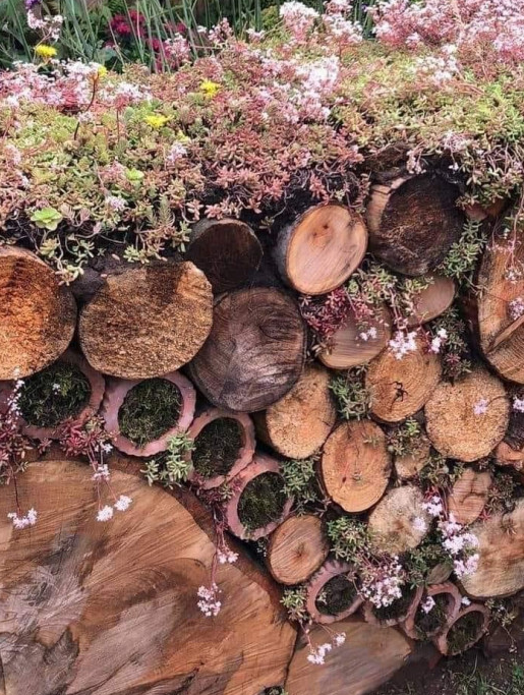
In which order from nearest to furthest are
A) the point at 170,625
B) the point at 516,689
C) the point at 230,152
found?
the point at 230,152
the point at 170,625
the point at 516,689

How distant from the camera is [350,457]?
77.9 inches

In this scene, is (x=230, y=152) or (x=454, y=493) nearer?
(x=230, y=152)

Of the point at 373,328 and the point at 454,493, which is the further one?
the point at 454,493

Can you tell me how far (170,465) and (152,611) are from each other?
0.40 metres

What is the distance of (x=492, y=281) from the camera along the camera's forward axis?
190cm

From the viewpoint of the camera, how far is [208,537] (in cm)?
185

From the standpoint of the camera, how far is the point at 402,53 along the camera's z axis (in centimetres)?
227

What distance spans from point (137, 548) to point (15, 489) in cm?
33

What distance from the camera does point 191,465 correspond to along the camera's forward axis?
1.75 metres

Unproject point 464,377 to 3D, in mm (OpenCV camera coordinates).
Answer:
(524, 76, 2031)

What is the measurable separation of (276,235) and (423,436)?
0.75 metres

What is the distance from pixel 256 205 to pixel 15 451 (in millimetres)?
663

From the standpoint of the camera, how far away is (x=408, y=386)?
1.97 m

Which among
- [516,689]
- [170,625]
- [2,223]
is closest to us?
[2,223]

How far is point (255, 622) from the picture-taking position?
2.02m

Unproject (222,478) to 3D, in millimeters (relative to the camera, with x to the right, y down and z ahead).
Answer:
(-92, 305, 1839)

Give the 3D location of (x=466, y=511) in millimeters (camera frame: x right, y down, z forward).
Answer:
(576, 461, 2210)

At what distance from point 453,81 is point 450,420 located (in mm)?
849

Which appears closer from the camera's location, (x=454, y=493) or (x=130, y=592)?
(x=130, y=592)

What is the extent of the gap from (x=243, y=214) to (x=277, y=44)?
90 centimetres

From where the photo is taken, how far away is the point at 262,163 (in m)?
1.58

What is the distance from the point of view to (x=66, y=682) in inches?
70.6
